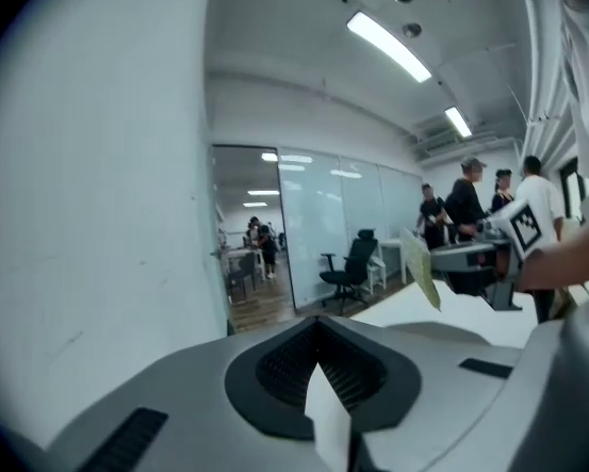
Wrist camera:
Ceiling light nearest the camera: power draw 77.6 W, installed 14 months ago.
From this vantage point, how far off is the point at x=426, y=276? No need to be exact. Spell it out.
seventeen centimetres

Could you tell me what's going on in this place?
This looks like an office or workshop with white walls, glass panels and bright strip lights on the ceiling. Several people are standing together on the right, close to some equipment carrying a black-and-white square marker. An open doorway leads to another room where someone else is standing, and grey gripper hardware fills the foreground.

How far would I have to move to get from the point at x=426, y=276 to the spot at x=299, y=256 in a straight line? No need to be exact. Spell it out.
two hundred seventeen centimetres

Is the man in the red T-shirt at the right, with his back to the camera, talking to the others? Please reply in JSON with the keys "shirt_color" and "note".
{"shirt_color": "white", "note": "The man at the right with his back to the camera wears a white T-shirt, not a red one, and I can't tell whether he is talking."}

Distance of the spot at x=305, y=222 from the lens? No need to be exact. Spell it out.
two hundred thirty-seven centimetres

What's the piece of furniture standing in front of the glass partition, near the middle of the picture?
A black office chair

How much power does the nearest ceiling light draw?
77.6 W

